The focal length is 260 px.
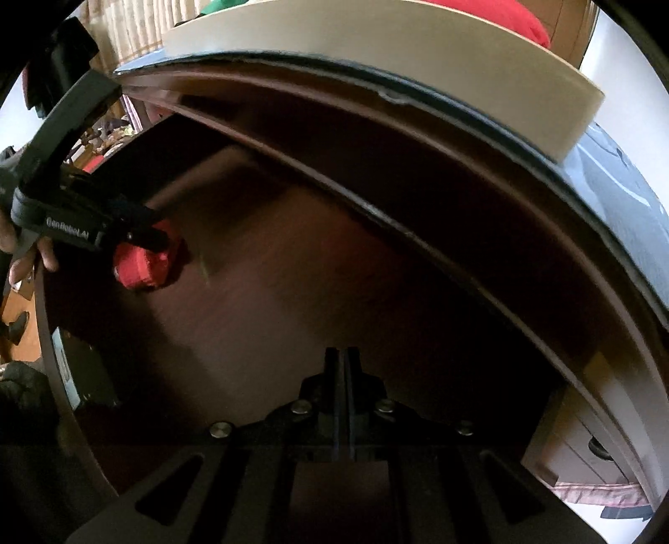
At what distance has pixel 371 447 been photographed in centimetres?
6.6

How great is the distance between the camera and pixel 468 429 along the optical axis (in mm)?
66

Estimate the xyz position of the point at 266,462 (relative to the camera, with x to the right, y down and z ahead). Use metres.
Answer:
(-0.019, 0.048, 0.057)

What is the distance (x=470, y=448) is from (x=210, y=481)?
73mm

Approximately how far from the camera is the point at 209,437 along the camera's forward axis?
0.207 ft

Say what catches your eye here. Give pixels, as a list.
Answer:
- pale slab (417,54)
- open drawer (334,272)

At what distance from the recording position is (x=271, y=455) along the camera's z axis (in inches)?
2.37

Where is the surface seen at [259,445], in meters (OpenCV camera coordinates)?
(-0.023, 0.047, 0.064)

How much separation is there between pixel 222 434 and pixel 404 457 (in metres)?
0.055

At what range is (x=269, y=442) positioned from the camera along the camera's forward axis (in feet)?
0.216

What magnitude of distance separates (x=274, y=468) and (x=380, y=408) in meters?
0.042

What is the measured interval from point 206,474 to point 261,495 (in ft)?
0.054

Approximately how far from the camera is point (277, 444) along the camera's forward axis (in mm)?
65

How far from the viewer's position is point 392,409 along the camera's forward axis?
8.1 centimetres

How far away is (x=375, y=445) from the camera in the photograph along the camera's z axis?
0.066m
